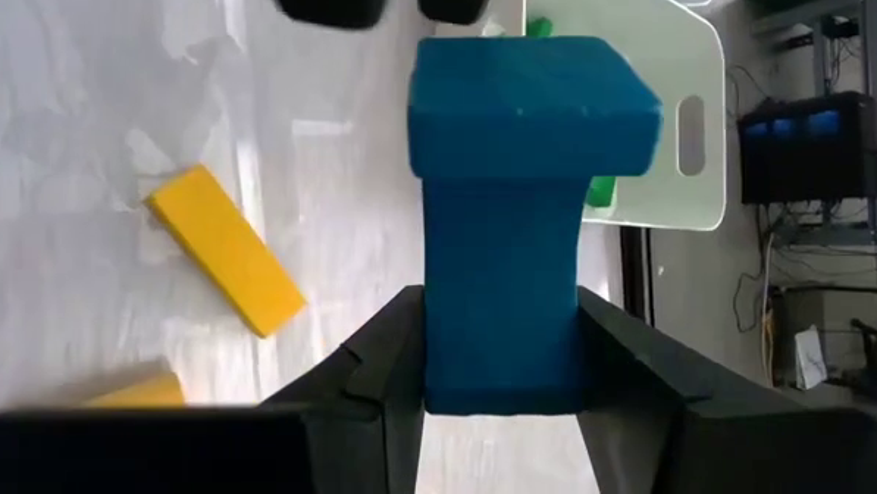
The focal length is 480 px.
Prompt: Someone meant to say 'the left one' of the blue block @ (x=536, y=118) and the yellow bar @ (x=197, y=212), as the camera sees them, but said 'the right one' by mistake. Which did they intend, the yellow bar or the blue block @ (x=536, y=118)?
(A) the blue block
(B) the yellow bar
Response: B

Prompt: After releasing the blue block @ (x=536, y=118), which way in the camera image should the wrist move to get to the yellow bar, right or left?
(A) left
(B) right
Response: A

